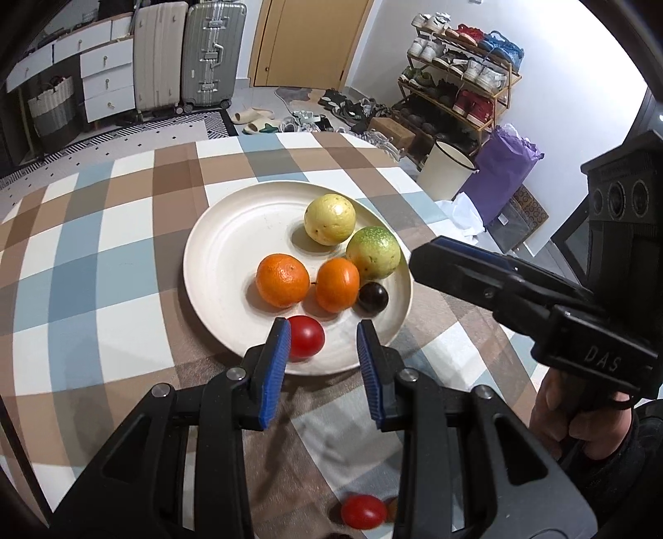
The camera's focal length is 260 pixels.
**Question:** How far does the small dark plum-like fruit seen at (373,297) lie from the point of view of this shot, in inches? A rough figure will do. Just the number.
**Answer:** 8

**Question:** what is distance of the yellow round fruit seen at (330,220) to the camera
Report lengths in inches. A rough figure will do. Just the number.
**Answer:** 9

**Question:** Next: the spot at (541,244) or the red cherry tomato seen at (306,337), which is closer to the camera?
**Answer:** red cherry tomato seen at (306,337)

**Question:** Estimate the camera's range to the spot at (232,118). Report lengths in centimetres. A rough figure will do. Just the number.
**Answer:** 124

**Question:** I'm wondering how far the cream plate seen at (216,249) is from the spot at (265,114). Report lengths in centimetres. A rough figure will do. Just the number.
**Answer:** 140

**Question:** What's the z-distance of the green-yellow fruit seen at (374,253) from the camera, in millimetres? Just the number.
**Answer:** 205

